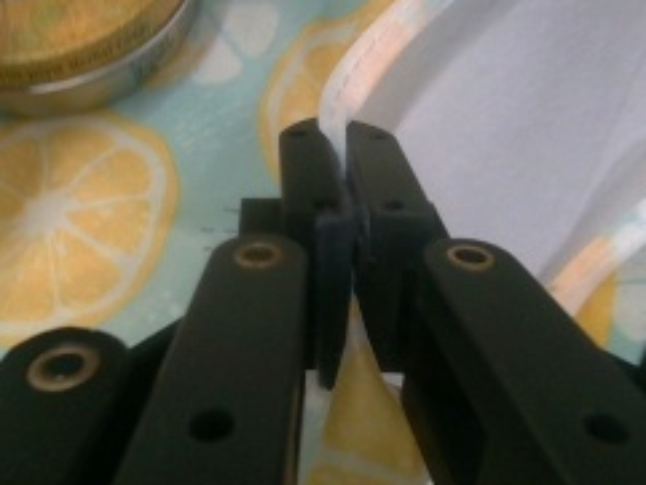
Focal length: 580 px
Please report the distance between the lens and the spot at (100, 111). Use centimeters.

12 cm

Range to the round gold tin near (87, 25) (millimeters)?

104 mm

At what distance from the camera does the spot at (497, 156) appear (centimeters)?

13 cm

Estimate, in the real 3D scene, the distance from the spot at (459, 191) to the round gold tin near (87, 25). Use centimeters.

8 cm

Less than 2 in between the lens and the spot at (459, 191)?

No

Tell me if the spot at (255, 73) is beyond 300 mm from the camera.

No

